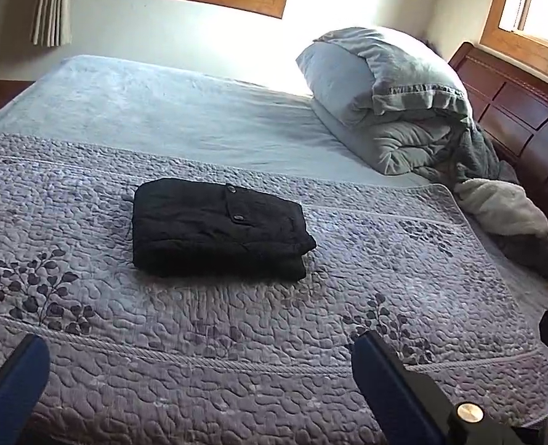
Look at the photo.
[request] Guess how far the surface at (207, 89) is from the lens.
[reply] ~159.9 cm.
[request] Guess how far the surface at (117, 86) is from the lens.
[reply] ~137.5 cm.
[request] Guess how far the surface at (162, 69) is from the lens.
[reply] ~168.1 cm.
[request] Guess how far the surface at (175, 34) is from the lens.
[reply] ~208.8 cm.
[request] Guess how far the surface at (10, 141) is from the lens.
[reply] ~83.3 cm.
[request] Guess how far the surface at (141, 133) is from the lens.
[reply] ~111.3 cm.
